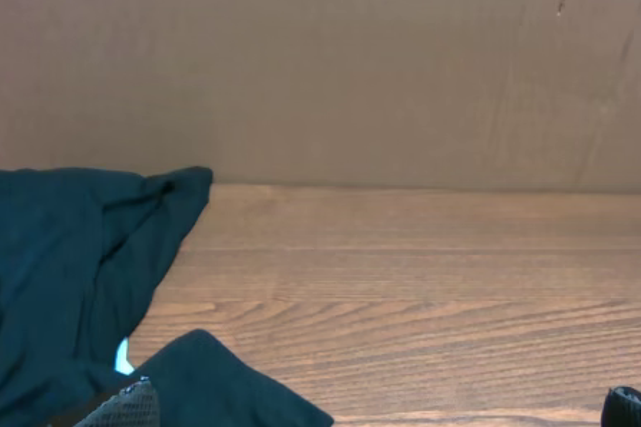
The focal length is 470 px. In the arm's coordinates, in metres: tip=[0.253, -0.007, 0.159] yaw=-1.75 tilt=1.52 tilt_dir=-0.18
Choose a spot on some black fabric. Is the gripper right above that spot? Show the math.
Black fabric: at (52, 244)
Where the gripper would land: below the picture
Error right in the picture ~ -0.269 m
Error up in the picture ~ 0.272 m
Picture right, in the arm's axes = (cos(yaw), sin(yaw)) = (cos(-1.75), sin(-1.75)) = (-0.178, -0.984)
Picture up, in the arm's axes = (-sin(yaw), cos(yaw)) = (0.984, -0.178)
Move = error right * picture right + error up * picture up = -0.269 * (-0.178, -0.984) + 0.272 * (0.984, -0.178) = (0.316, 0.216) m
Target = tip + move = (0.253, -0.007) + (0.316, 0.216) = (0.569, 0.209) m
Distance to move = sqrt(0.316**2 + 0.216**2) = 0.383 m
Lined up (within 0.02 m)? 0.383 >= 0.02, so no
